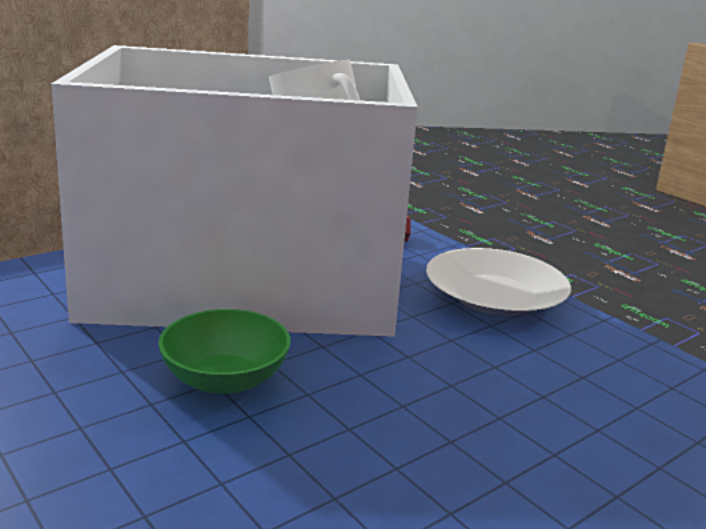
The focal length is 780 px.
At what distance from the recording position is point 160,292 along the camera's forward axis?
714 mm

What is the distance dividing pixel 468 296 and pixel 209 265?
0.906 feet

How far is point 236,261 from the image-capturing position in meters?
0.704

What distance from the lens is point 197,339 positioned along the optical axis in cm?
68.1

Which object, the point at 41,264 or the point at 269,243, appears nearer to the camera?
the point at 269,243

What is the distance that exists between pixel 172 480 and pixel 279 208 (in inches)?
9.79

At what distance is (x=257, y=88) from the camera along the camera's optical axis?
0.828 m

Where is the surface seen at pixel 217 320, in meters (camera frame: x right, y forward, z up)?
(-0.118, 0.690, -0.049)

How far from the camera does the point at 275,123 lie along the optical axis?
2.140 ft

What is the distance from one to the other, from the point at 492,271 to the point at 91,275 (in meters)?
0.426

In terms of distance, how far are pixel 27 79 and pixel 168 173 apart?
0.539 m

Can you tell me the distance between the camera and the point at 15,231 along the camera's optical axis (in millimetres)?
1153

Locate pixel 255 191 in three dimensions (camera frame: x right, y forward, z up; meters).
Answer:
(-0.085, 0.677, 0.064)

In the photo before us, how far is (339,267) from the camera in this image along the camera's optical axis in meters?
0.709

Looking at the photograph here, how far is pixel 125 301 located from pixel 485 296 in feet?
1.186

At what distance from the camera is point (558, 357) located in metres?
0.725

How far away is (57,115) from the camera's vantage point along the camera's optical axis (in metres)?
0.644

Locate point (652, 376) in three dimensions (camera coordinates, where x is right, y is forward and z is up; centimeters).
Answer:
(27.0, 70.5, -10.1)

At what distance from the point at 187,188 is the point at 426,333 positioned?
0.262 m
